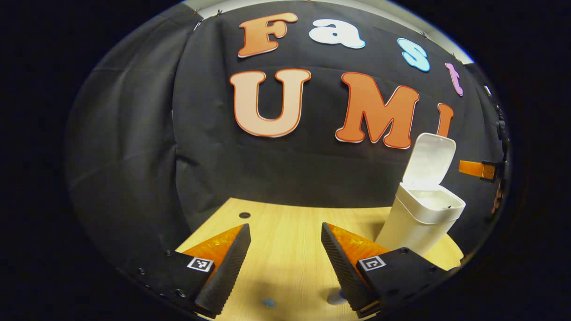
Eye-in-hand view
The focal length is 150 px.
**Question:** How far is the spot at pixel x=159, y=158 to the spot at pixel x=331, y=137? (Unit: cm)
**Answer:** 70.0 centimetres

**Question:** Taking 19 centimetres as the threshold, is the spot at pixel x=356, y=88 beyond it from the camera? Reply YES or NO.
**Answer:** YES

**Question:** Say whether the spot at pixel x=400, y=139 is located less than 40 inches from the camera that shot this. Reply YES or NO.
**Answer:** YES

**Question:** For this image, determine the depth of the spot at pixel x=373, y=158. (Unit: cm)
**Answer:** 50.9 centimetres

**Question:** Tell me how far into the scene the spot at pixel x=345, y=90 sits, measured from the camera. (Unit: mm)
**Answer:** 445 millimetres

